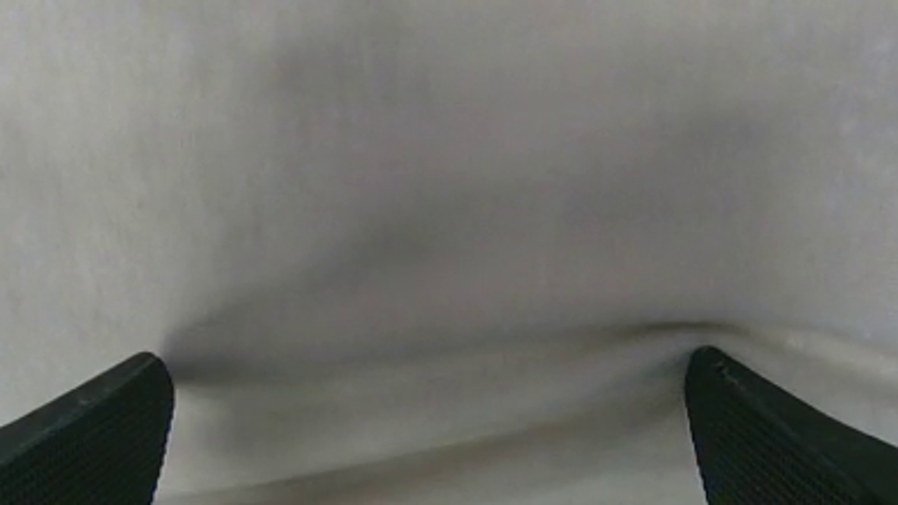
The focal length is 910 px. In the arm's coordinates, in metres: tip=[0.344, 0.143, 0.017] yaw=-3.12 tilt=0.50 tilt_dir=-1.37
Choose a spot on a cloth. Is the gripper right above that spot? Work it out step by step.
Cloth: at (415, 63)
Going straight down, the gripper lands at: (426, 362)
Error right in the image ~ 0.000 m
Error up in the image ~ 0.050 m
Image right, in the arm's axes = (cos(yaw), sin(yaw)) = (cos(-3.12), sin(-3.12)) = (-1.000, -0.022)
Image up, in the arm's axes = (-sin(yaw), cos(yaw)) = (0.022, -1.000)
Move = error right * image right + error up * image up = 0.000 * (-1.000, -0.022) + 0.050 * (0.022, -1.000) = (0.001, -0.050) m
Goal = tip + move = (0.344, 0.143) + (0.001, -0.050) = (0.345, 0.093) m
Distance to move = sqrt(0.001**2 + (-0.050)**2) = 0.050 m
Lined up (within 0.02 m)? 0.050 >= 0.02, so no
